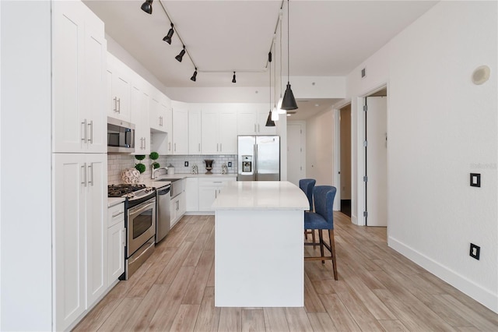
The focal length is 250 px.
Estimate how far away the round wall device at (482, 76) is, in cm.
209.6
